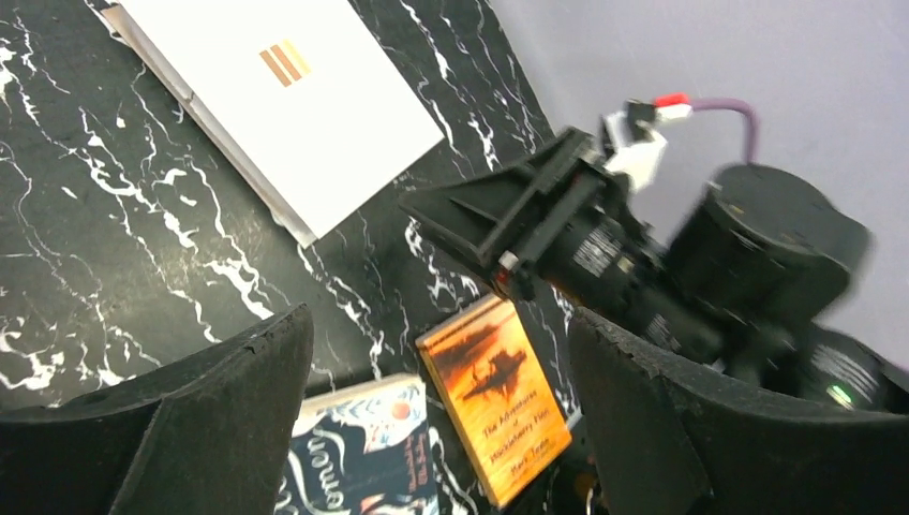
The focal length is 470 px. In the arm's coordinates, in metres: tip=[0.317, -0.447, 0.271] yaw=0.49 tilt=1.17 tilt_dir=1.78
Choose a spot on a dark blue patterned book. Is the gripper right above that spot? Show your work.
Dark blue patterned book: pixel (358, 469)
Where the gripper would land: (261, 339)
Gap right in the image ~ 0.066 m
Gap up in the image ~ -0.094 m
Image right, in the arm's axes = (cos(yaw), sin(yaw)) = (cos(0.49), sin(0.49)) = (0.882, 0.471)
Image up, in the arm's axes = (-sin(yaw), cos(yaw)) = (-0.471, 0.882)
Move = gap right * image right + gap up * image up = 0.066 * (0.882, 0.471) + (-0.094) * (-0.471, 0.882) = (0.102, -0.052) m
New position = tip + move = (0.317, -0.447) + (0.102, -0.052) = (0.419, -0.499) m
Distance to move = sqrt(0.102**2 + (-0.052)**2) = 0.114 m
Lined up (within 0.02 m)? 0.114 >= 0.02, so no
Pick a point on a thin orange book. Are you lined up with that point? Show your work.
Thin orange book: pixel (478, 354)
Where the gripper would land: (261, 339)
Gap right in the image ~ 0.191 m
Gap up in the image ~ -0.010 m
Image right, in the arm's axes = (cos(yaw), sin(yaw)) = (cos(0.49), sin(0.49)) = (0.882, 0.471)
Image up, in the arm's axes = (-sin(yaw), cos(yaw)) = (-0.471, 0.882)
Move = gap right * image right + gap up * image up = 0.191 * (0.882, 0.471) + (-0.010) * (-0.471, 0.882) = (0.173, 0.081) m
New position = tip + move = (0.317, -0.447) + (0.173, 0.081) = (0.490, -0.366) m
Distance to move = sqrt(0.173**2 + 0.081**2) = 0.191 m
Lined up (within 0.02 m)? 0.191 >= 0.02, so no
